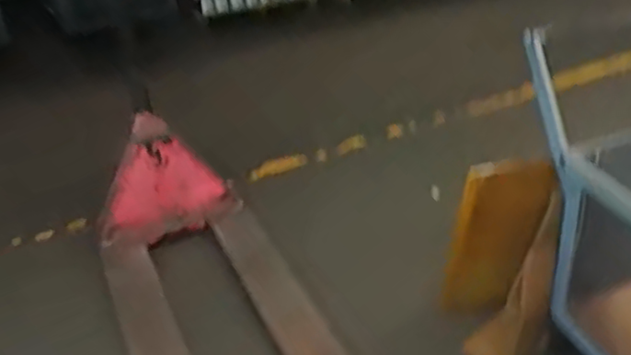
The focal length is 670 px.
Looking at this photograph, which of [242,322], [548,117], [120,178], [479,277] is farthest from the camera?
[120,178]

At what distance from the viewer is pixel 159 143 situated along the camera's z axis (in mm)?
2251

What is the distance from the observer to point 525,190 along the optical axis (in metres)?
1.594

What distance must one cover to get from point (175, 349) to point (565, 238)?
45.86 inches

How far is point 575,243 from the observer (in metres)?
1.621

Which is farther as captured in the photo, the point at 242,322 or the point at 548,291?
the point at 242,322

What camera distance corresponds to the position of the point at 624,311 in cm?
154.2

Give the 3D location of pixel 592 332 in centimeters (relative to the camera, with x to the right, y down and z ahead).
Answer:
(67.8, 37.9, 161.6)

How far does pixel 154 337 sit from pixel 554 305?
45.38 inches

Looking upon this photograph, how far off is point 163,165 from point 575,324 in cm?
138.7

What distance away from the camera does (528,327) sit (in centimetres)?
171.9

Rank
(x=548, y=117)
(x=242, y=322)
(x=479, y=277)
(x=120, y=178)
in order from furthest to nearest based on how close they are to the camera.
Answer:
(x=120, y=178) > (x=242, y=322) > (x=479, y=277) > (x=548, y=117)

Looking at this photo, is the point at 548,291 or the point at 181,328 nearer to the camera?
the point at 548,291

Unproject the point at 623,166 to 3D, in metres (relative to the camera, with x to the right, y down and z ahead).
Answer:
(0.742, -0.025, 1.586)

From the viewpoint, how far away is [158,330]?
2033 millimetres

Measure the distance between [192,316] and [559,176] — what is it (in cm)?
113.6

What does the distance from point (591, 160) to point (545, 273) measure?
318 millimetres

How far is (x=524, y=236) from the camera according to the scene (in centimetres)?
166.5

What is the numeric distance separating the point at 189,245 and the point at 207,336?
0.287 metres

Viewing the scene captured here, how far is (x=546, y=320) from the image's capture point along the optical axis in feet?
5.596

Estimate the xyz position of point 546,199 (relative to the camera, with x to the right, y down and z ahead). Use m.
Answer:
(0.563, 0.053, 1.608)

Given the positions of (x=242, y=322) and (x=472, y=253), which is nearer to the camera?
(x=472, y=253)

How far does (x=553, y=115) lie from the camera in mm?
1560
